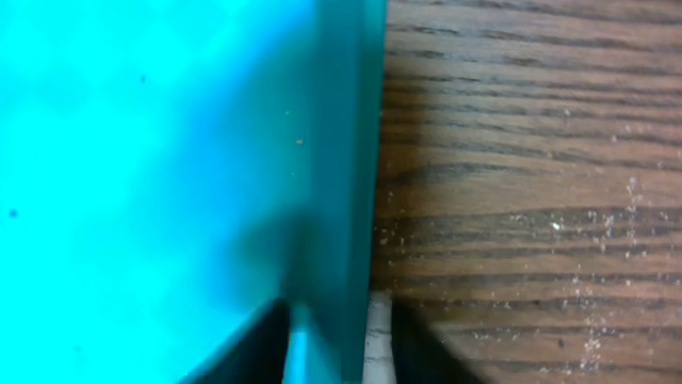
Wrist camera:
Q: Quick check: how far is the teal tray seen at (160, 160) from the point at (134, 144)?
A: Best guess: 8mm.
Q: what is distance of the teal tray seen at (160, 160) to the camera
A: It's about 90mm away.
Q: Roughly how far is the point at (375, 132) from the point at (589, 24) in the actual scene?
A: Roughly 54mm in a straight line.
